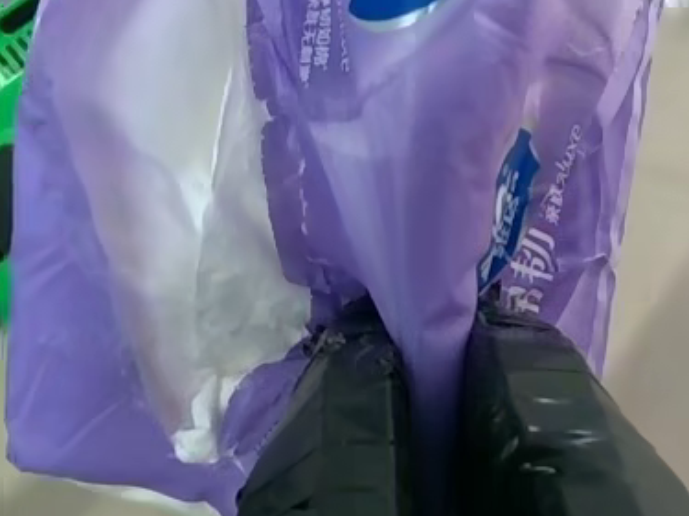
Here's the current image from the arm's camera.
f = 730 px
The spot at pixel column 592, row 6 sits 9 cm from the camera.
The spot at pixel column 566, row 300 sits 10 cm from the camera.
The spot at pixel column 250, row 118 sits 11 cm from the camera.
